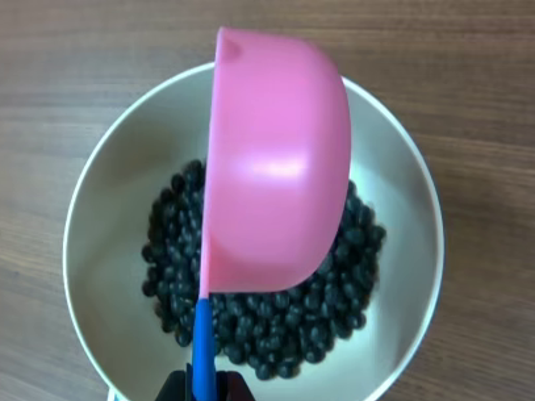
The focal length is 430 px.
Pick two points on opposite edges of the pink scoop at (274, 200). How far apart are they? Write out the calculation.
Actual size ≈ 6.6 cm
Endpoints: (268, 292), (287, 39)
Apparent size = √((287 - 268)² + (292 - 39)²) = 254 px
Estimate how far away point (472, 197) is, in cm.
24.2
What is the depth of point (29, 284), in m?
0.35
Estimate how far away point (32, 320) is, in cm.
34.0
